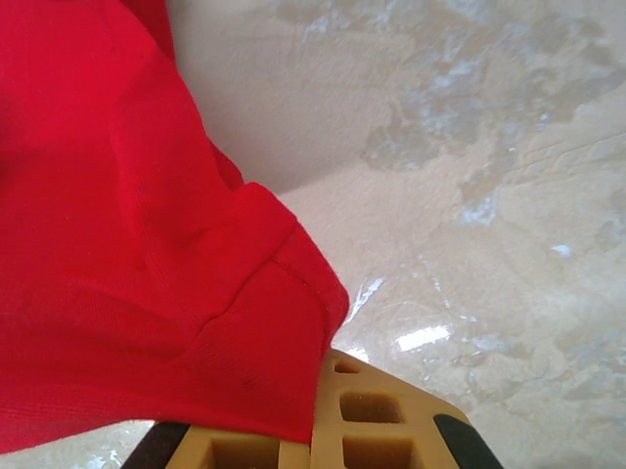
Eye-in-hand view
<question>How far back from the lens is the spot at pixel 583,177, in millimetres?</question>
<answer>The camera is 190 millimetres from the spot at pixel 583,177.</answer>
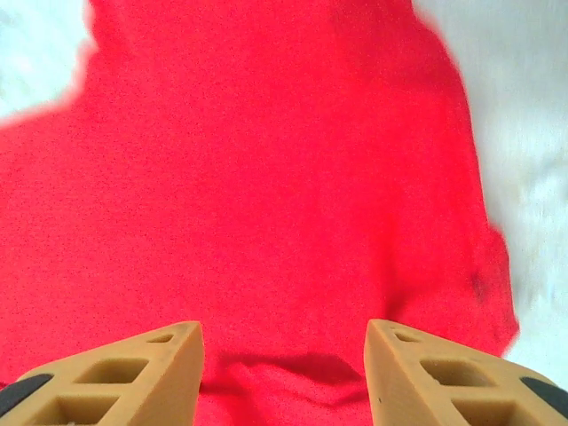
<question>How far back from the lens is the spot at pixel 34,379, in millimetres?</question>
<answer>The camera is 63 millimetres from the spot at pixel 34,379.</answer>
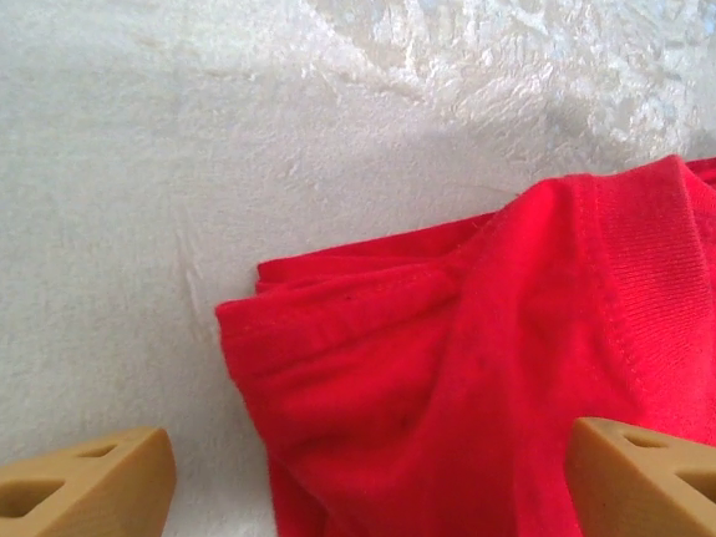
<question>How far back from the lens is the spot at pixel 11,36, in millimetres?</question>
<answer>The camera is 95 millimetres from the spot at pixel 11,36.</answer>
